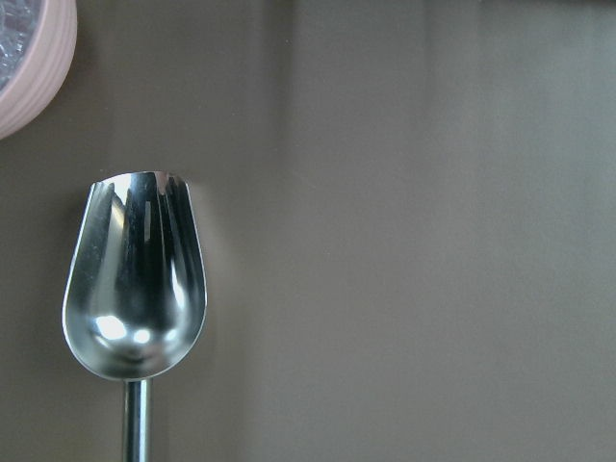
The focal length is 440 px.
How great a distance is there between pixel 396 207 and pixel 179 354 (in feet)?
0.614

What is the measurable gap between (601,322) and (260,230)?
268 mm

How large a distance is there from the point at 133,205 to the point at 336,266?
0.155 metres

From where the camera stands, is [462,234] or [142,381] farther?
[462,234]

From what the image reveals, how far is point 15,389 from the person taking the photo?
33.8cm

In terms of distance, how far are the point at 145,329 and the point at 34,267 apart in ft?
0.355

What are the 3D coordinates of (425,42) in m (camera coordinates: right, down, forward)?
(0.089, -0.142, 0.339)

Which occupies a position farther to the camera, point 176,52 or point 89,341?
point 176,52

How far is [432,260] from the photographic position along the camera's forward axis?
33.7 centimetres

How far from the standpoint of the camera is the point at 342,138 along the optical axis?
1.110 ft

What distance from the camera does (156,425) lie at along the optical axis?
337mm

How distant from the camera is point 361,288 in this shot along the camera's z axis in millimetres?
337

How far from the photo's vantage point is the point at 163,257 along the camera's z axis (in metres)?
0.313

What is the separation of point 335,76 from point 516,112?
140mm

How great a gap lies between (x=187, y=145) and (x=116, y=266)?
10.2 cm

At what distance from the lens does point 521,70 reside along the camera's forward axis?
338 millimetres

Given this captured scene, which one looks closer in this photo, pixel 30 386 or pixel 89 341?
pixel 89 341

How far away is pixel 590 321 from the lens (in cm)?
33.6

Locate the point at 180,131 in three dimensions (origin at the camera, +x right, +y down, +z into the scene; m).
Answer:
(-0.098, -0.075, 0.339)

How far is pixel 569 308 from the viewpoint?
1.104 feet

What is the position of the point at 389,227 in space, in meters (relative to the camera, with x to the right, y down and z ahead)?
(0.061, -0.002, 0.338)
